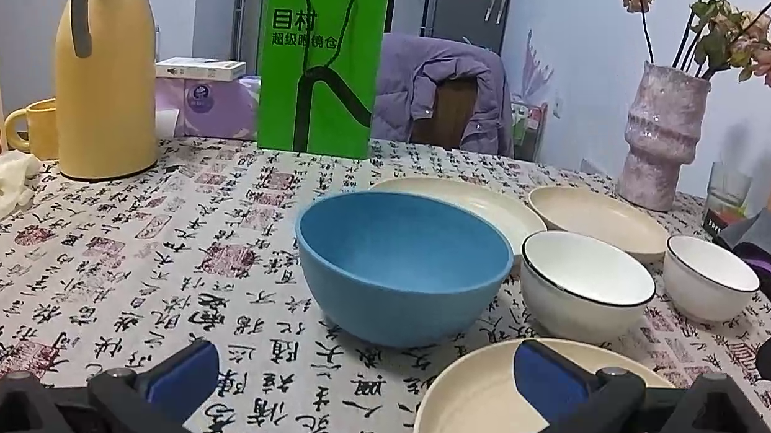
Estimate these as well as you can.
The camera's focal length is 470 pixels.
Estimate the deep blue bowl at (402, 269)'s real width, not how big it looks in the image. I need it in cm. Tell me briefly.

Maybe 12.4 centimetres.

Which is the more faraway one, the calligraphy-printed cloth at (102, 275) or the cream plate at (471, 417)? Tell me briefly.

The calligraphy-printed cloth is the more distant one.

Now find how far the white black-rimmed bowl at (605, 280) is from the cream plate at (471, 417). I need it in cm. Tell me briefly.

Somewhere around 19.5 centimetres.

